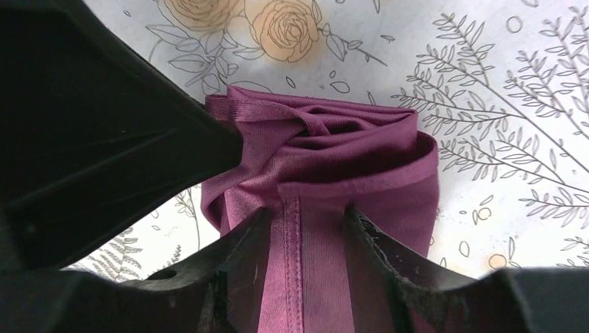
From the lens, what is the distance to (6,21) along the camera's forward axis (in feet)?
0.214

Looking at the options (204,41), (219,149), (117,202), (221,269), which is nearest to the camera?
(221,269)

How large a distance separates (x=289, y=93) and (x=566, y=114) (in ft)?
0.394

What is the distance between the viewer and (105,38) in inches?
2.92

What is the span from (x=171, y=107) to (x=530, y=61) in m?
0.142

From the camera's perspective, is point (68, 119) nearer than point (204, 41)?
Yes

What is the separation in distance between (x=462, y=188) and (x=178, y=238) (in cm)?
14.2

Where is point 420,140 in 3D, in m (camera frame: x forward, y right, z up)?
(0.140, 0.054, 0.011)

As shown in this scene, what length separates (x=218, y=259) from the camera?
8.6 centimetres

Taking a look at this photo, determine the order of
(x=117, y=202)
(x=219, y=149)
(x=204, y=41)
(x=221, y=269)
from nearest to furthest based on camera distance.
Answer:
1. (x=221, y=269)
2. (x=117, y=202)
3. (x=219, y=149)
4. (x=204, y=41)

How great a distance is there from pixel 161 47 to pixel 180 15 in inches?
0.65

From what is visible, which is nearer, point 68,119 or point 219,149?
point 68,119

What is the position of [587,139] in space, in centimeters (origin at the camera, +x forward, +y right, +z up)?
(13.8, 12.8, 1.2)

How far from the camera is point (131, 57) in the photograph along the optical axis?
0.082m

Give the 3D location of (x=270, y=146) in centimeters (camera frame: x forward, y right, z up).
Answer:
(12.9, -0.9, 0.8)

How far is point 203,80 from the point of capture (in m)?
0.153

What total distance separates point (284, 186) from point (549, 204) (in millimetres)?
122

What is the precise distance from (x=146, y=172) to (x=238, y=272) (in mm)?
47

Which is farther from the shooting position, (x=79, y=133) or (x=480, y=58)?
(x=480, y=58)

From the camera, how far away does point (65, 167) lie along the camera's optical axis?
3.32 inches

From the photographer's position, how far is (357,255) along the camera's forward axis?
0.099 meters

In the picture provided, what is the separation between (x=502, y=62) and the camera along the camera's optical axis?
136 millimetres

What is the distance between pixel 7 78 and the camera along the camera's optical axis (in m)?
0.070
